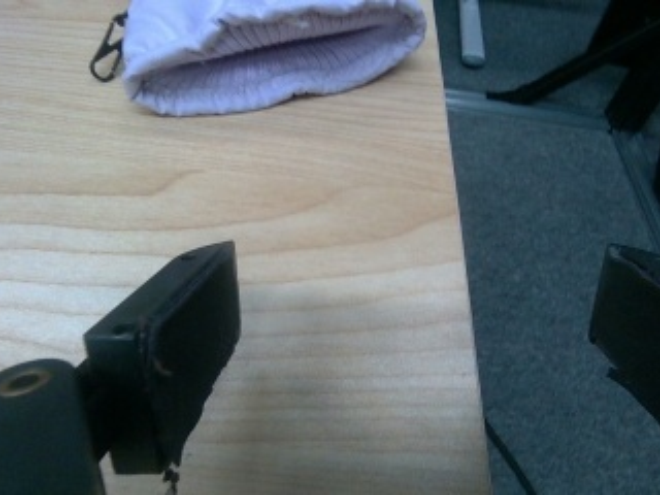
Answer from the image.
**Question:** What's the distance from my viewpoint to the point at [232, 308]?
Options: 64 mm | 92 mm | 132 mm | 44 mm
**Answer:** 92 mm

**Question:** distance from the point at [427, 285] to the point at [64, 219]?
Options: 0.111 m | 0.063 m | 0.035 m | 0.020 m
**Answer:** 0.111 m

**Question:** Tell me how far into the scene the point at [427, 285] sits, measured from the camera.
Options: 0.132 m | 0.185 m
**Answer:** 0.132 m

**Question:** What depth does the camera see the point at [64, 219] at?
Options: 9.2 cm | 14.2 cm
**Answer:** 14.2 cm

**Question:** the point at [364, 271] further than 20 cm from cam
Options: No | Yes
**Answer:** No

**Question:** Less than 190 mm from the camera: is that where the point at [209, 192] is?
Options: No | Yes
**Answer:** Yes

